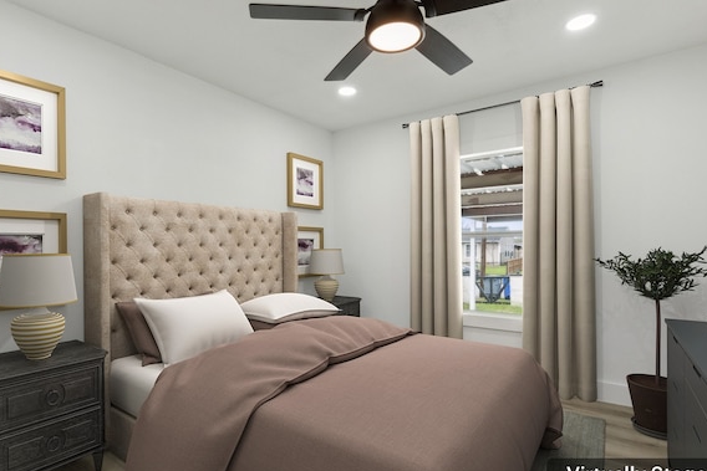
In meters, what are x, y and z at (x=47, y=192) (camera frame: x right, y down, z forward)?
(-1.83, -0.26, 2.36)

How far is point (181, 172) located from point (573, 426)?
3.35 metres

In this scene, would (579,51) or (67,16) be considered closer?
(67,16)

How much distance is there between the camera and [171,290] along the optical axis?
2.86 meters

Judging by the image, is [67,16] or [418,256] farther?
[418,256]

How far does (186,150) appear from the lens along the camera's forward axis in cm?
314

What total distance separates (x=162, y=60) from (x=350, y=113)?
6.08ft

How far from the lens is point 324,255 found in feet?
13.3

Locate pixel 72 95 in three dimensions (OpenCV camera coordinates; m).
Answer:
(-1.76, -0.88, 2.49)

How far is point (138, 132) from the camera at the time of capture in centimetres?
283

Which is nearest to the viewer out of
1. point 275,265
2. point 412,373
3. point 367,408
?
point 367,408

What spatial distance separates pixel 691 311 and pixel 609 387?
0.81 meters

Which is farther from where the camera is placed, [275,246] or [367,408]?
[275,246]

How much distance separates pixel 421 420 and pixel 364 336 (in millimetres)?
1021

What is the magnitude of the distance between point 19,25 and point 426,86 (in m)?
2.82

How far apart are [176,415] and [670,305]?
3.33m

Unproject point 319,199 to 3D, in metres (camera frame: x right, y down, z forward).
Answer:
(-0.39, -0.40, 4.49)

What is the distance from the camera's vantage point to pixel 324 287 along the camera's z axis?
4037mm

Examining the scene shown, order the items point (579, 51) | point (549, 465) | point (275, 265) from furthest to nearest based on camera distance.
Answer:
point (275, 265)
point (579, 51)
point (549, 465)

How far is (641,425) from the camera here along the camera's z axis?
2.73 meters

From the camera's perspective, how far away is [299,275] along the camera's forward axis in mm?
4120

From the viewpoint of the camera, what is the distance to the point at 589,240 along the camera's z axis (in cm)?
318

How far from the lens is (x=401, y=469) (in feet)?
4.07
